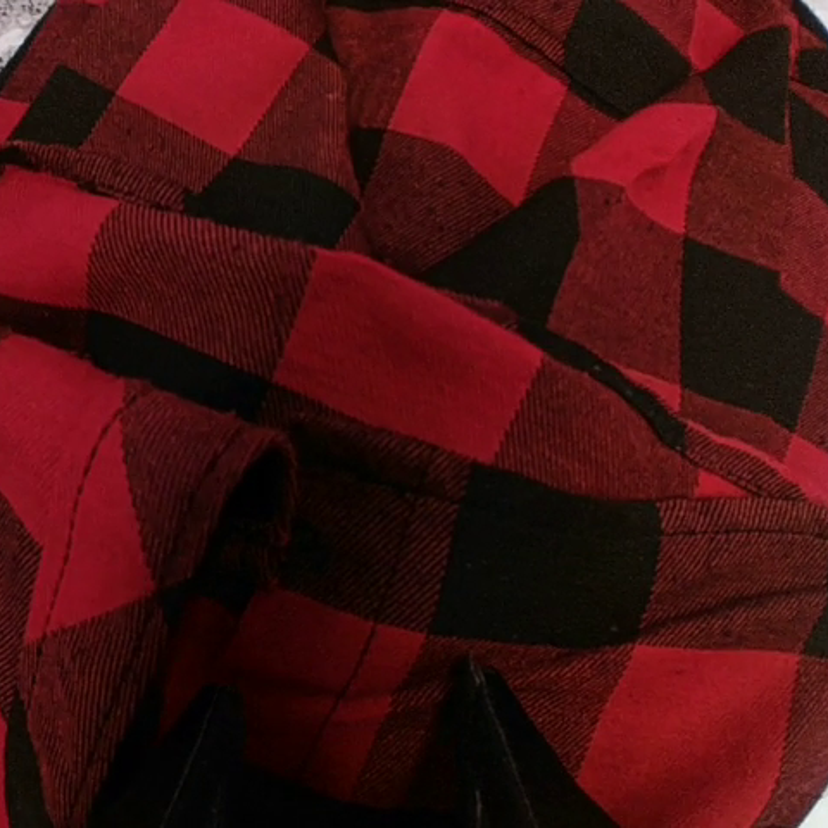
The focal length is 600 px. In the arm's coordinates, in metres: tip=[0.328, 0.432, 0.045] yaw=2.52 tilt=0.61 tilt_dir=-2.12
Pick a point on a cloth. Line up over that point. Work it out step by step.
Cloth: at (307, 354)
Spot straight below the gripper: (333, 711)
Offset right in the image ≈ -0.003 m
Offset up in the image ≈ 0.061 m
Image right, in the arm's axes = (cos(yaw), sin(yaw)) = (cos(2.52), sin(2.52)) = (-0.813, 0.582)
Image up, in the arm's axes = (-sin(yaw), cos(yaw)) = (-0.582, -0.813)
Move = offset right × image right + offset up × image up = -0.003 × (-0.813, 0.582) + 0.061 × (-0.582, -0.813) = (-0.033, -0.051) m
New position = tip + move = (0.328, 0.432) + (-0.033, -0.051) = (0.295, 0.381) m
Length of the move = √((-0.033)² + (-0.051)²) = 0.061 m
Lined up already (within 0.02 m)? 0.061 ≥ 0.02, so no
